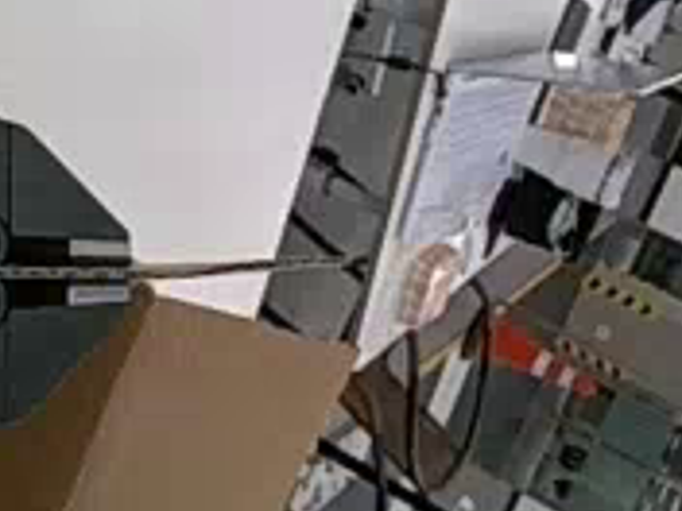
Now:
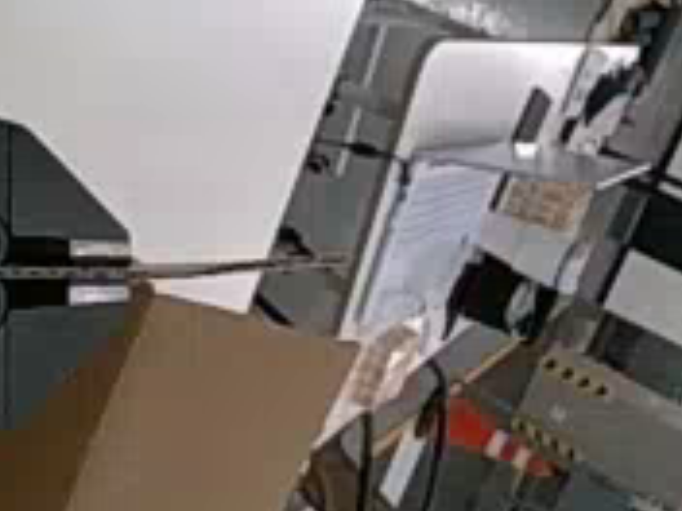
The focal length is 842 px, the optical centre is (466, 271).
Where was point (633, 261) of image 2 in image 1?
[676, 177]
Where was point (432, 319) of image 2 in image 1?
[472, 236]
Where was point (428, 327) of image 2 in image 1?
[469, 245]
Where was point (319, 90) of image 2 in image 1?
out of view
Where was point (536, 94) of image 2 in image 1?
[574, 2]
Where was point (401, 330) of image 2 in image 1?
[442, 248]
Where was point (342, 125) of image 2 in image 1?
[377, 39]
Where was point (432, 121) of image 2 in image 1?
[466, 32]
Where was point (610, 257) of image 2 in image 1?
[653, 174]
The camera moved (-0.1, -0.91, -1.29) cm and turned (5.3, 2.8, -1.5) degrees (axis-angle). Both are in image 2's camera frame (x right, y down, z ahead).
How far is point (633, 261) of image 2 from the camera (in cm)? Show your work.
In image 1: (676, 177)
Lens distortion: small
With the camera's turn undone = (676, 177) rotated by (-5.3, -2.8, 1.5) degrees = (633, 261)
Disparity in x = 633 - 633 = 0 px, too small to triangulate
Estimated depth ≈ 1000.1 cm
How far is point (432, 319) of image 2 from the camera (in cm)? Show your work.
In image 1: (472, 236)
Lens distortion: small
With the camera's turn undone = (472, 236) rotated by (-5.3, -2.8, 1.5) degrees = (431, 314)
Disparity in y = 314 - 319 = -5 px, too small to triangulate
Estimated depth ≈ 136.7 cm
